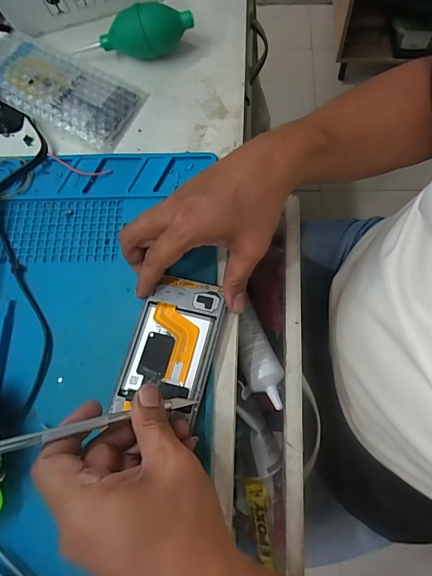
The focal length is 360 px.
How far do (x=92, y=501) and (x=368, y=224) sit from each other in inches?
18.77

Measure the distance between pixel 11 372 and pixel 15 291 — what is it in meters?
0.074

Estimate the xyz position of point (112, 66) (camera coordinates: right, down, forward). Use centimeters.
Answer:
(-11.5, -26.0, 42.9)

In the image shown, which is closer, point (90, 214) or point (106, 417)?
point (106, 417)

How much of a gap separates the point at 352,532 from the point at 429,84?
1.776ft

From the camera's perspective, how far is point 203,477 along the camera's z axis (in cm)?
24.4

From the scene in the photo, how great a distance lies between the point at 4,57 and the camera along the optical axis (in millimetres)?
426

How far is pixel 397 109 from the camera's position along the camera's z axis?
305 millimetres

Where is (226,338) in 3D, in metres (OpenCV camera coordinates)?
(0.014, 0.045, 0.336)

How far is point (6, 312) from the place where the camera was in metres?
0.368

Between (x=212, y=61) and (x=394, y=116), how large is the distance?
0.755 ft

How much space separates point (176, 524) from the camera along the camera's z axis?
219mm

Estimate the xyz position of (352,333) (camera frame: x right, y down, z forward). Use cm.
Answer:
(13.5, 4.3, 33.3)

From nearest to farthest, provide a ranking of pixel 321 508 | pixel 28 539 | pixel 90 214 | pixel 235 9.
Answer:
pixel 28 539 < pixel 90 214 < pixel 235 9 < pixel 321 508

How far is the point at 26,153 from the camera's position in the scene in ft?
1.379

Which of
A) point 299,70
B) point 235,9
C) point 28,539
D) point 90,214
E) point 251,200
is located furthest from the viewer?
point 299,70

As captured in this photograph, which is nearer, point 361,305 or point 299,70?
point 361,305

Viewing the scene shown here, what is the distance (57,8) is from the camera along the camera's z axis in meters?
0.436

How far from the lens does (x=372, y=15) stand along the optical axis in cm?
98.9

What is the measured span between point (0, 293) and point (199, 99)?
0.937ft

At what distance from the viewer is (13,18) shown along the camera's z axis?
0.442 metres

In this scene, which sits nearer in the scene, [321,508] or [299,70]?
[321,508]

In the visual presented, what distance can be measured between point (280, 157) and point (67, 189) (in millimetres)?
232
